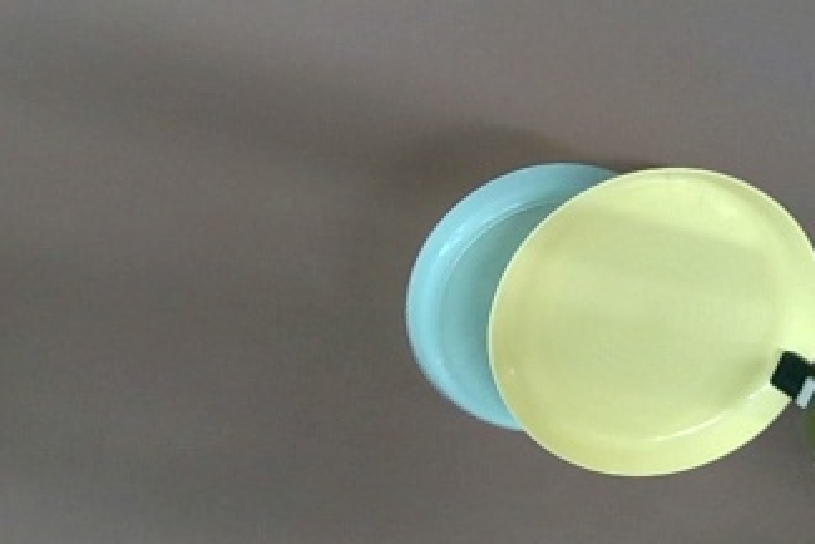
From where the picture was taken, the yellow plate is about 53.7 cm away.
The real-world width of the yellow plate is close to 18.3 cm.
